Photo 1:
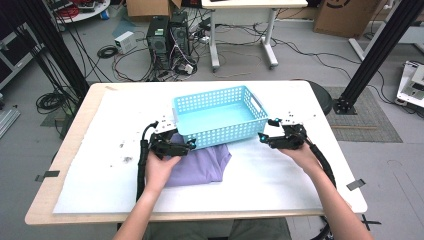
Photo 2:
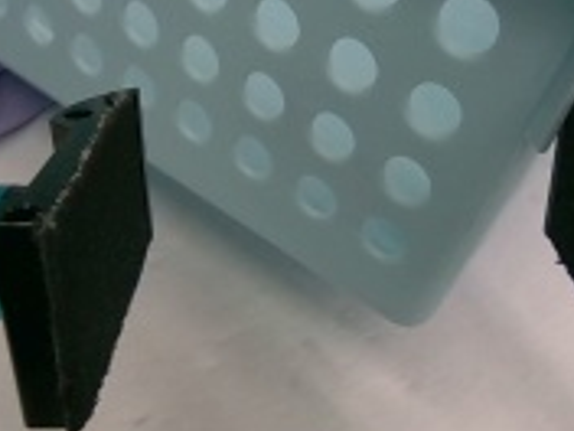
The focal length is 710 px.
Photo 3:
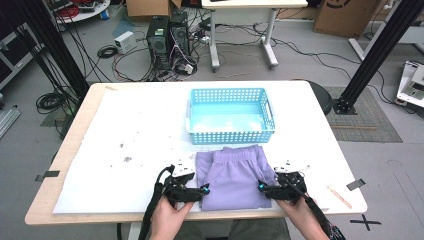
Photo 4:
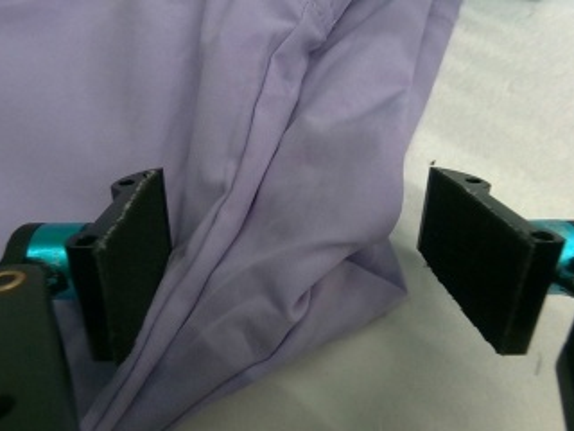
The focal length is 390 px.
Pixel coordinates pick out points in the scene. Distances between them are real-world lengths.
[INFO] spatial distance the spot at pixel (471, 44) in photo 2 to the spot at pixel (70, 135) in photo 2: 2 inches
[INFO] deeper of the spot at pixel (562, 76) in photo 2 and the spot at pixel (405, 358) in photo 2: the spot at pixel (405, 358) in photo 2
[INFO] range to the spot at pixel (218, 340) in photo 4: 3 inches
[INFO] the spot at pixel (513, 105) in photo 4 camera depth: 5 inches
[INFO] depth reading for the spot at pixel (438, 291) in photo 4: 4 inches
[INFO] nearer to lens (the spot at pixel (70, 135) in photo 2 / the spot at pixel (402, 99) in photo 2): the spot at pixel (70, 135) in photo 2
